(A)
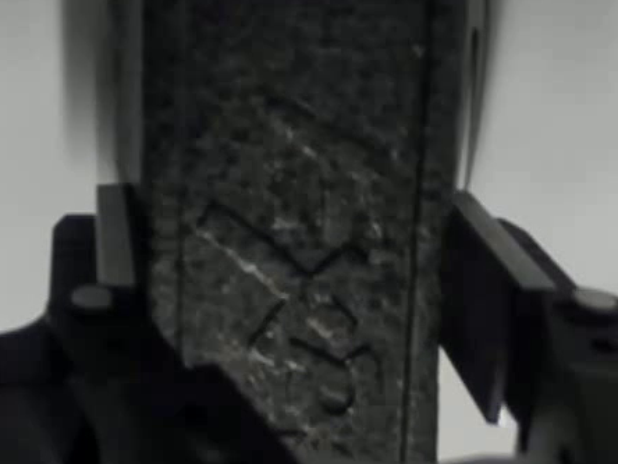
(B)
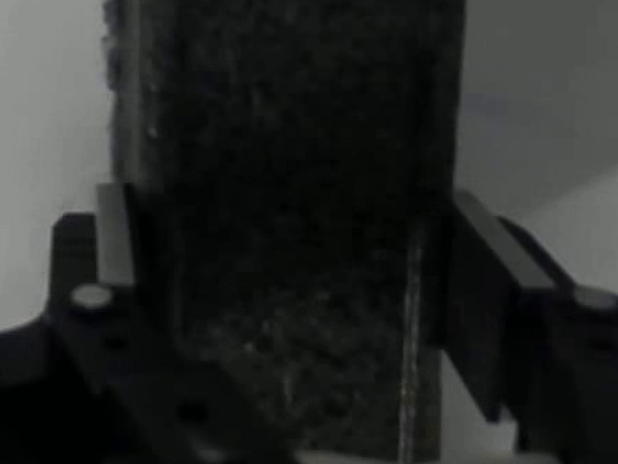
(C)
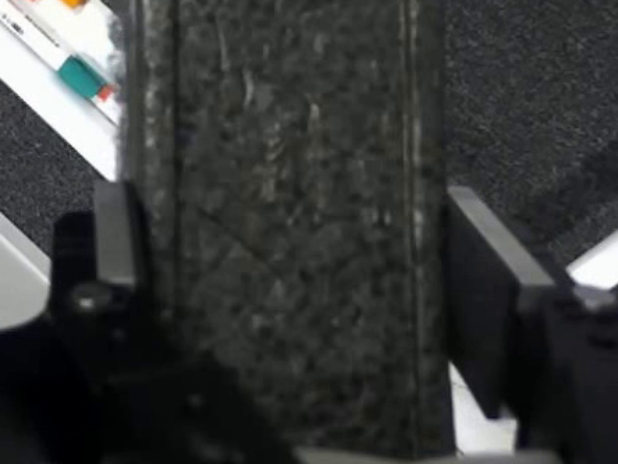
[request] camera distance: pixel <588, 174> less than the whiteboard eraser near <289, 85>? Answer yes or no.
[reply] no
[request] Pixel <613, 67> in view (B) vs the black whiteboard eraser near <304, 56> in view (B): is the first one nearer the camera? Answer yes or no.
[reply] no
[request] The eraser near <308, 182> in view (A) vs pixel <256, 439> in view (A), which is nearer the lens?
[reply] Pixel <256, 439> in view (A) is the nearer one.
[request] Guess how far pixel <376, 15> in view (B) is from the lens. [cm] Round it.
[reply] It's 15 centimetres away.
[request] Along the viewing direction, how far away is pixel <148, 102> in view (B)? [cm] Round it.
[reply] That's 15 centimetres.
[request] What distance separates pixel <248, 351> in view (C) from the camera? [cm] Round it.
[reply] Roughly 16 centimetres from the viewpoint.
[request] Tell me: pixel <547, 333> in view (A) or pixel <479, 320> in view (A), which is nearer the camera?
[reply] It's pixel <547, 333> in view (A).
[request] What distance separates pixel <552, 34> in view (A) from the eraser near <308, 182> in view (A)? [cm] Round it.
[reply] It comes to 6 centimetres.
